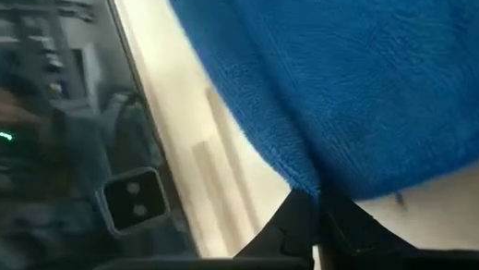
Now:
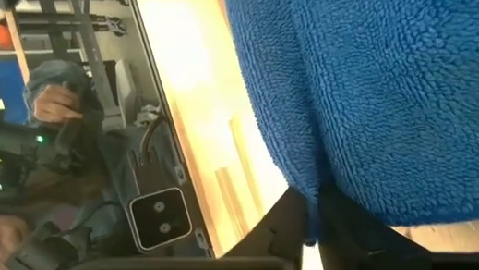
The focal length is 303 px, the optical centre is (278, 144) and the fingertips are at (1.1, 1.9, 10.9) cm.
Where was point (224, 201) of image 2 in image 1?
[203, 179]
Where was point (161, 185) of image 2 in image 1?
[136, 164]
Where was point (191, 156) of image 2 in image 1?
[167, 132]
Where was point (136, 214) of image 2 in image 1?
[108, 196]
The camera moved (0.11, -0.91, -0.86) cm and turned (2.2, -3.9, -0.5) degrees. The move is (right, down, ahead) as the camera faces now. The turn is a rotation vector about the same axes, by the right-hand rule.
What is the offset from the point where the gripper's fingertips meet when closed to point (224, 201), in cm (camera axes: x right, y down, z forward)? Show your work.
In image 1: (203, 179)
Lens distortion: small
With the camera's turn undone = (203, 179) rotated by (-2.2, 3.9, 0.5) degrees = (224, 190)
Shift in y = 190 - 201 = -11 px
Pixels from centre = 190 - 144 = 46 px
Depth = (focal length · move down - pixels from centre · move ahead) / shift = (303 · (-0.91) - 46 · (-0.86)) / (-11) = (-275.73 - (-39.56)) / (-11) = -236.17 / (-11) = 21.5 cm
Right of the camera = (x - centre x) · depth / focal length = (224 - 278) · 21.5 / 303 = -3.8 cm
Down from the camera = (y - centre y) · depth / focal length = (201 - 144) · 21.5 / 303 = 4.0 cm
Offset = (right, down, depth) - fingertips = (-3.8, 4.0, 21.5) - (1.1, 1.9, 10.9) = (-4.9, 2.1, 10.6) cm
Between the fingers? no
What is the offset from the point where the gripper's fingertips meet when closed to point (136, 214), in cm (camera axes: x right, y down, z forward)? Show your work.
In image 1: (108, 196)
Lens distortion: small
With the camera's turn undone = (108, 196) rotated by (-2.2, 3.9, 0.5) degrees = (133, 205)
Shift in y = 205 - 214 = -9 px, too small to triangulate
Depth by eye ≈ 24.3 cm
Right of the camera = (x - centre x) · depth / focal length = (136 - 278) · 24.3 / 303 = -11.4 cm
Down from the camera = (y - centre y) · depth / focal length = (214 - 144) · 24.3 / 303 = 5.6 cm
Offset = (right, down, depth) - fingertips = (-11.4, 5.6, 24.3) - (1.1, 1.9, 10.9) = (-12.5, 3.7, 13.4) cm
Between the fingers? no
